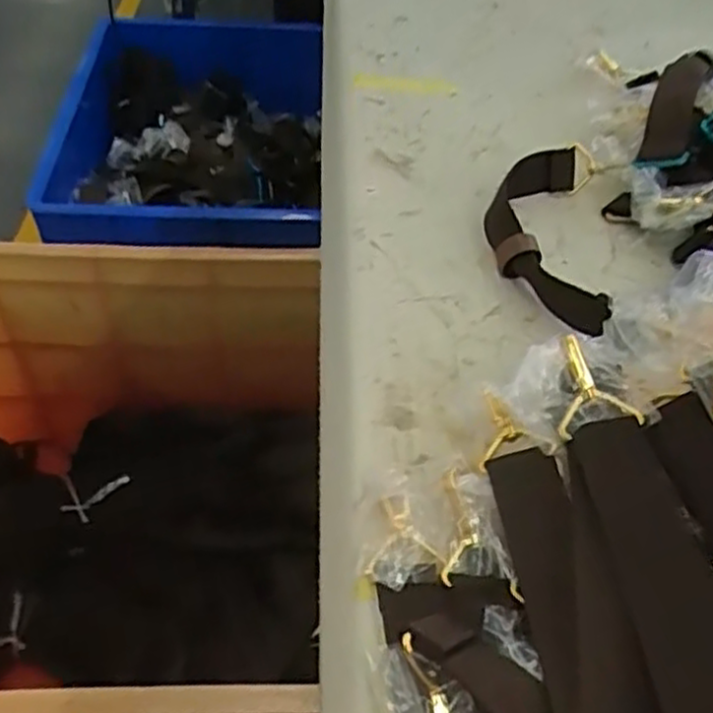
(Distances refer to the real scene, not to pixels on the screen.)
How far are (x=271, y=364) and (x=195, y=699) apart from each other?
63.9cm

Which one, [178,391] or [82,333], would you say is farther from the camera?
[178,391]

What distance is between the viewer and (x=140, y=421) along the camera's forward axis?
1.28 m

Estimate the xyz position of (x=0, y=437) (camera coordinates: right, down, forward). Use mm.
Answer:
(-613, 140, 1298)

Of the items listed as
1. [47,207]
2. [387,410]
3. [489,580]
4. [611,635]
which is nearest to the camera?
[611,635]

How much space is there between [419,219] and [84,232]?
0.67m

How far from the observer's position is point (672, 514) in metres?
0.35

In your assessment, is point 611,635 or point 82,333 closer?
point 611,635

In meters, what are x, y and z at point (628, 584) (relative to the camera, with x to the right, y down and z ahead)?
(0.124, 0.104, 0.344)

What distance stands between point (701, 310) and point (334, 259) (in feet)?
0.94

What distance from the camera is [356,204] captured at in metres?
0.60

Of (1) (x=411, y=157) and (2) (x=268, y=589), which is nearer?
(1) (x=411, y=157)

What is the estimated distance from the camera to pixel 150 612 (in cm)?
110.3

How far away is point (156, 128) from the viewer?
4.139 feet

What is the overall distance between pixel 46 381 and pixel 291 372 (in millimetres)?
390

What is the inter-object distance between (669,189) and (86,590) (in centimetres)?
94.6

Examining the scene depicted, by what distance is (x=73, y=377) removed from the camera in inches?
47.45

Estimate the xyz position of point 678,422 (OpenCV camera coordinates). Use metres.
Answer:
(0.162, 0.033, 0.380)

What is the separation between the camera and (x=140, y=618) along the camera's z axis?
109.9 cm

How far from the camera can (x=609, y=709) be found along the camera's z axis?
12.17 inches

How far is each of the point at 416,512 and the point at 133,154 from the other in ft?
3.38

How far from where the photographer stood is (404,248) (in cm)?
56.6

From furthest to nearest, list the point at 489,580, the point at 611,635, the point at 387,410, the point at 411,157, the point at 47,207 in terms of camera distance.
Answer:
the point at 47,207, the point at 411,157, the point at 387,410, the point at 489,580, the point at 611,635
